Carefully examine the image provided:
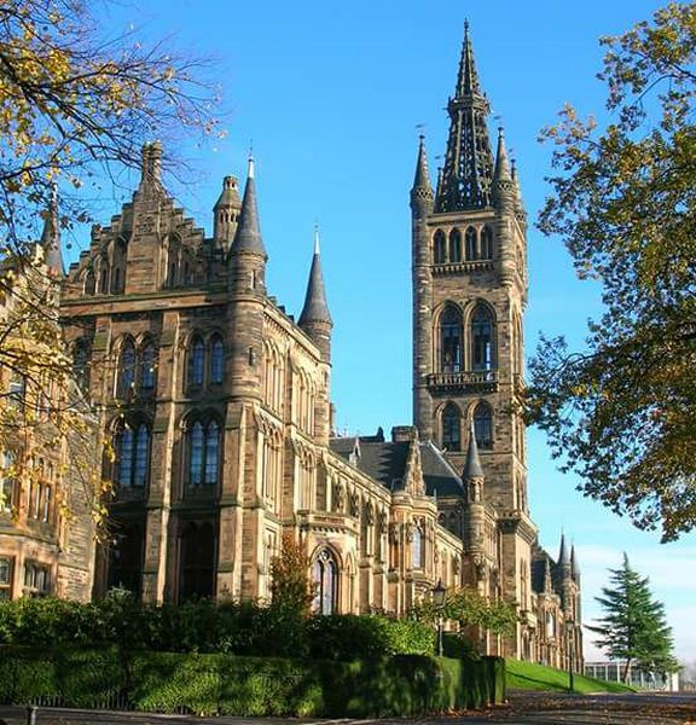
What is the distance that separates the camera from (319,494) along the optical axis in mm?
60125

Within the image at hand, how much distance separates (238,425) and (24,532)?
1362 centimetres

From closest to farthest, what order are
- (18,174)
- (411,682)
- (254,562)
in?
1. (18,174)
2. (411,682)
3. (254,562)

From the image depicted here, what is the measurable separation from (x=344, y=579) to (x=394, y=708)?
25.9 m

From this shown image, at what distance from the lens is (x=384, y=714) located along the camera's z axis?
3045cm

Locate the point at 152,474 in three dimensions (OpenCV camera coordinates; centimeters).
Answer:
(-830, 476, 5194)

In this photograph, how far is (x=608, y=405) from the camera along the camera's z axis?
25391mm

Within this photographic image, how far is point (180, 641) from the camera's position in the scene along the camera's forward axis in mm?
30562

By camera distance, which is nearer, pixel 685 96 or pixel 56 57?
pixel 56 57

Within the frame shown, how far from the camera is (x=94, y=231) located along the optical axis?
56.2 m

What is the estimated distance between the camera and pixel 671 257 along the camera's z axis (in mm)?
24078

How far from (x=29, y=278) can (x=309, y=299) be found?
1983 inches

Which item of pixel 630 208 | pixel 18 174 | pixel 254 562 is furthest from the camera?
pixel 254 562

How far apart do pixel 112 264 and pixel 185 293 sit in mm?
4273

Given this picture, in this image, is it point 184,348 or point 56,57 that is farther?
point 184,348

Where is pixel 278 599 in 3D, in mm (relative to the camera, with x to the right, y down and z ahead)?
(-2312, 7902, 40625)

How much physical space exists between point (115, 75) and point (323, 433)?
150ft

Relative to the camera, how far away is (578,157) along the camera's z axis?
2541 cm

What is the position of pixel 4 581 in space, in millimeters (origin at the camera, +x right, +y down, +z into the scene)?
(-10974, 7001, 38969)

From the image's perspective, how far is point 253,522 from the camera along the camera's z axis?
50656 millimetres

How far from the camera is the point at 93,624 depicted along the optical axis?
31.0 metres

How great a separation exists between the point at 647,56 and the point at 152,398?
3362cm

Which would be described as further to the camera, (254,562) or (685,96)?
(254,562)
